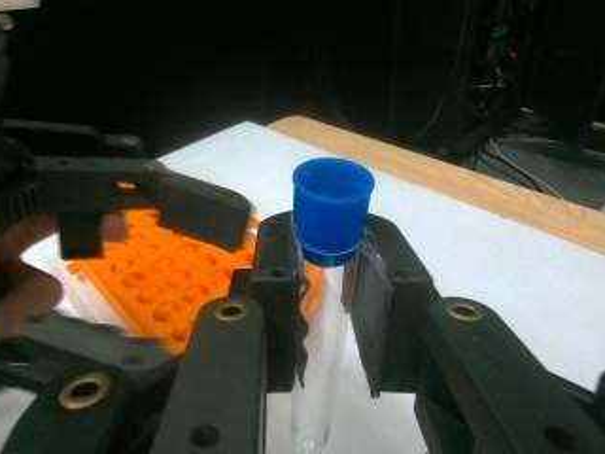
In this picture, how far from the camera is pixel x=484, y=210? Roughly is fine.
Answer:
406 millimeters
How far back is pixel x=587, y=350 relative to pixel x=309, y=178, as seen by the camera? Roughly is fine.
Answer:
204 millimeters
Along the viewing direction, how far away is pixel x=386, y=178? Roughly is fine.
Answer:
467 millimeters
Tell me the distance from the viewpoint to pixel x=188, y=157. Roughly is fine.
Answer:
548 millimeters
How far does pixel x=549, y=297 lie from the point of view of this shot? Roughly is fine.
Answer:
313 millimeters
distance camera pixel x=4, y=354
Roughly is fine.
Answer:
97 millimeters
